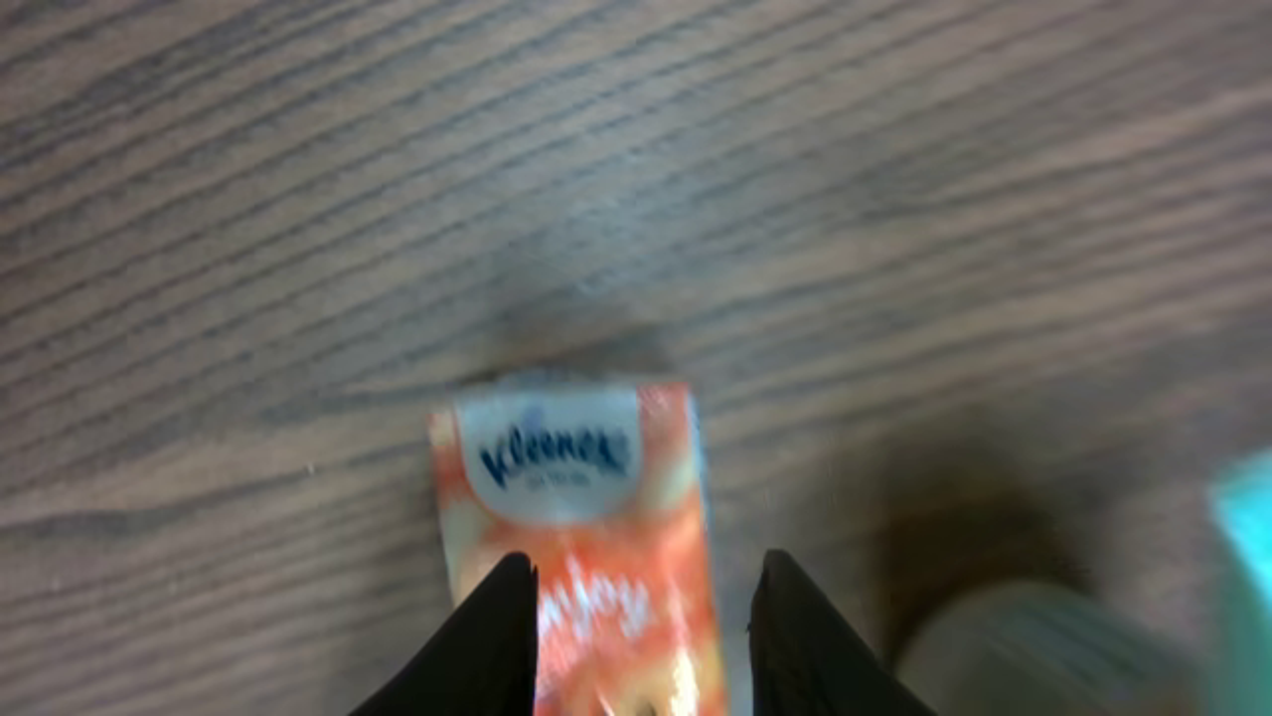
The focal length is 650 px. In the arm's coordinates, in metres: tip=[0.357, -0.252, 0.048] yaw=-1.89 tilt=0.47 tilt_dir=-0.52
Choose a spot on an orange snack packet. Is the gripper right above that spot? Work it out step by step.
Orange snack packet: pixel (567, 458)
Spot straight below the gripper: (617, 536)
Offset right in the image ≈ -0.009 m
Offset up in the image ≈ 0.015 m
Image right, in the arm's axes = (cos(yaw), sin(yaw)) = (cos(-1.89), sin(-1.89)) = (-0.314, -0.949)
Image up, in the arm's axes = (-sin(yaw), cos(yaw)) = (0.949, -0.314)
Move = offset right · image right + offset up · image up = -0.009 · (-0.314, -0.949) + 0.015 · (0.949, -0.314) = (0.017, 0.004) m
Target = tip + move = (0.357, -0.252) + (0.017, 0.004) = (0.374, -0.248) m
Length of the move = √(0.017² + 0.004²) = 0.017 m
Lined up (within 0.02 m)? 0.017 < 0.02, so yes
